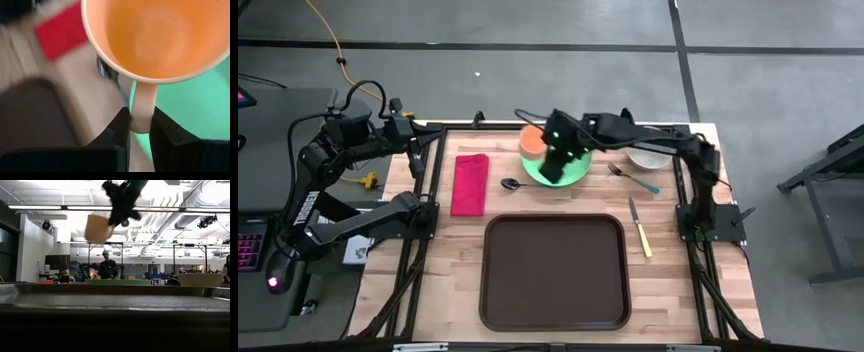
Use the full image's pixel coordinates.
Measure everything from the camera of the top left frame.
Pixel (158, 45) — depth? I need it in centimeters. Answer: 13 cm
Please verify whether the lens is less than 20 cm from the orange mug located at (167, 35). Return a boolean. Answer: true
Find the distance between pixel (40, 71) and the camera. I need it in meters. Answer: 0.37 m
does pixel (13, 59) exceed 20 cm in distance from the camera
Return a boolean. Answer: true
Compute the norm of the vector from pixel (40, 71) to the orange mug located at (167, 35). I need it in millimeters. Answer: 331 mm
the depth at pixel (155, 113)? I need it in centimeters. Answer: 9 cm
